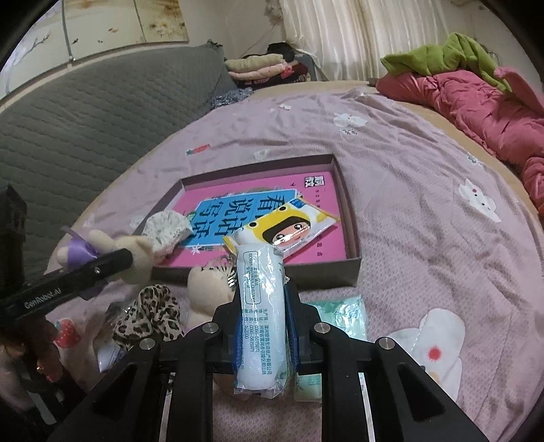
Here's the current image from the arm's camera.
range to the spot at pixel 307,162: 0.336 m
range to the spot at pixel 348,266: 0.162 m
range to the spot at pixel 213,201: 0.346 m
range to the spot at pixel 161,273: 0.213 m
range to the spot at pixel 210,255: 0.244 m
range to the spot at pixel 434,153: 0.302 m
